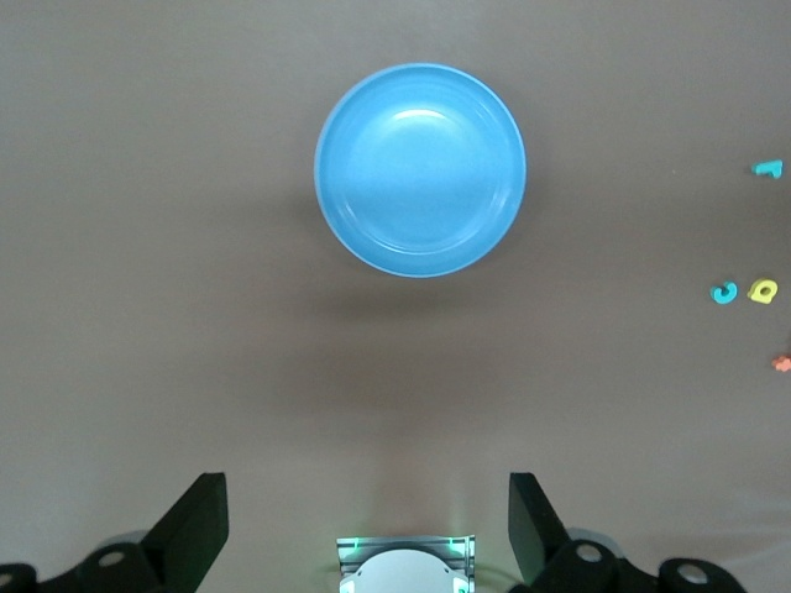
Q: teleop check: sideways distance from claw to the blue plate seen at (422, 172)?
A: It's 3.2 cm right.
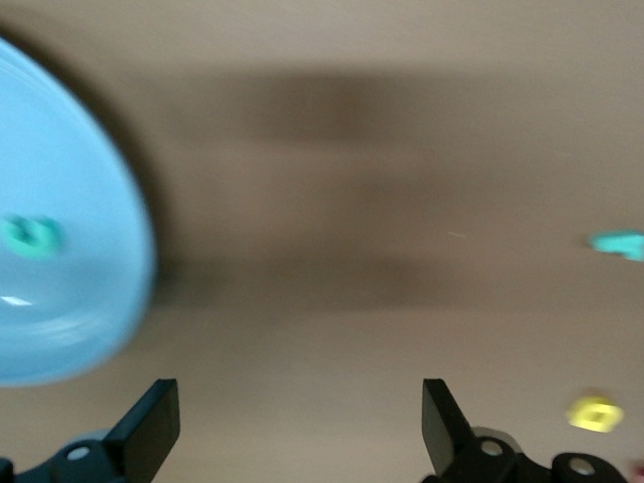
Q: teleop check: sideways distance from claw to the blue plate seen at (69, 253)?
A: It's 12.8 cm left.
